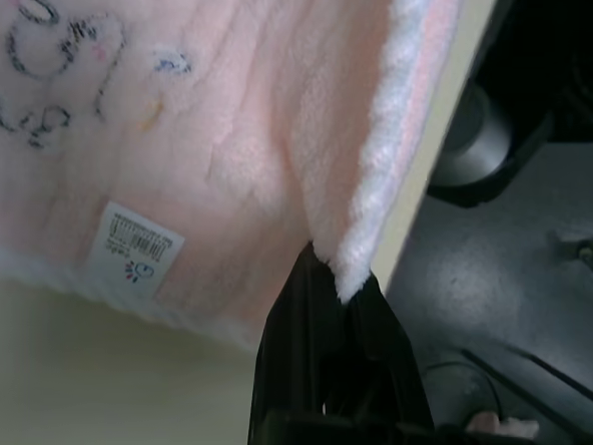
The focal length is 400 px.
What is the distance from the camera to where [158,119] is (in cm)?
15.4

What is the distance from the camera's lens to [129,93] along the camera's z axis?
151 mm

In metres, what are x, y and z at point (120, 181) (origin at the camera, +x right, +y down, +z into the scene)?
(-0.069, -0.016, 0.155)

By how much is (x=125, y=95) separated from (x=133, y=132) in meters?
0.014

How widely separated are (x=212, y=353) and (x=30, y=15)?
14.8cm

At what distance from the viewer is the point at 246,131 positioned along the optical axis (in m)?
0.157

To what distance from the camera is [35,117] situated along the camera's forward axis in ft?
0.475

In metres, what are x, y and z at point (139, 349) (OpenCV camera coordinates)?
(-0.068, 0.055, 0.171)

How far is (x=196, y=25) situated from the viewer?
5.91 inches

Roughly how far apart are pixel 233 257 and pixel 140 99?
0.072 meters

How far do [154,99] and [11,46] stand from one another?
0.048 m

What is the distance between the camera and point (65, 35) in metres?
0.141

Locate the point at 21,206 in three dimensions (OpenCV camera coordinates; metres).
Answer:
(-0.104, -0.006, 0.149)

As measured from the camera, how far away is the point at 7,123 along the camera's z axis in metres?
0.142

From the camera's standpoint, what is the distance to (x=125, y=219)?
158 mm

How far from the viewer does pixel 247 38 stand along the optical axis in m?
0.154

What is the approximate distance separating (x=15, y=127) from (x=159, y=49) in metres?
0.059

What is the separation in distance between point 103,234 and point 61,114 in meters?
0.047
